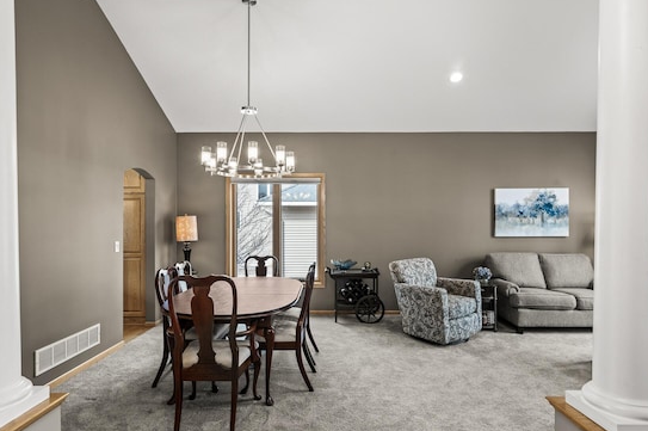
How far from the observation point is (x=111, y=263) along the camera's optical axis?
4.12 metres

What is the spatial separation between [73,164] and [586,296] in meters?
5.95

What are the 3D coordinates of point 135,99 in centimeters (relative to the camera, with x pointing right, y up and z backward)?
(-228, 139, -468)

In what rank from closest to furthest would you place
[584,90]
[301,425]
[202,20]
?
1. [301,425]
2. [202,20]
3. [584,90]

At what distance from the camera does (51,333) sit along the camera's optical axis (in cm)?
316

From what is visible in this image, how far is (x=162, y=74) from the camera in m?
4.87

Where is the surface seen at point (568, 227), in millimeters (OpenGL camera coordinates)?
(3689, -186, -5894)

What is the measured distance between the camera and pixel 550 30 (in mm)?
4398

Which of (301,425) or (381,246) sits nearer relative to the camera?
(301,425)

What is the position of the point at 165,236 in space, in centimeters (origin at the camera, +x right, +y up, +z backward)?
(-227, -31, -547)

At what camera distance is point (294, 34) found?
14.3ft

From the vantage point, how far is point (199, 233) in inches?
233

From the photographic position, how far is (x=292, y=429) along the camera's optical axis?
245cm

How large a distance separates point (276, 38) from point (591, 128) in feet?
15.8

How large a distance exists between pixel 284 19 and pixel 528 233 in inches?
179

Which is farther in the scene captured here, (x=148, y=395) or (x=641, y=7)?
(x=148, y=395)

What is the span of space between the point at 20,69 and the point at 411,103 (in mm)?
4339

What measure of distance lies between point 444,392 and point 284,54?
12.9 feet

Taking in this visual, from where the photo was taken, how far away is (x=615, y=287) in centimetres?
148

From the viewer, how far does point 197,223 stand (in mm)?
5912

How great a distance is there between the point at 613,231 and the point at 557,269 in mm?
4630

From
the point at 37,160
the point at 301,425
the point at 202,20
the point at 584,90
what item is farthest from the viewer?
the point at 584,90

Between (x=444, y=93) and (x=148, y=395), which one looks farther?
(x=444, y=93)
